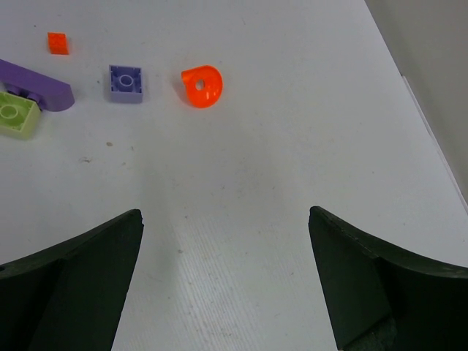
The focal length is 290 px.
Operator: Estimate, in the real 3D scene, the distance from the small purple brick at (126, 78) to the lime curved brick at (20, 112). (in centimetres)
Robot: Best guess: 10.0 cm.
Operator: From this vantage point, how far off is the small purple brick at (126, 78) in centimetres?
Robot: The depth is 29.6 cm.
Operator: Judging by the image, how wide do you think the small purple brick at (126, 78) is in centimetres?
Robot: About 3.1 cm.
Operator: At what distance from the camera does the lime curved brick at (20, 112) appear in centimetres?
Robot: Close to 25.2 cm.
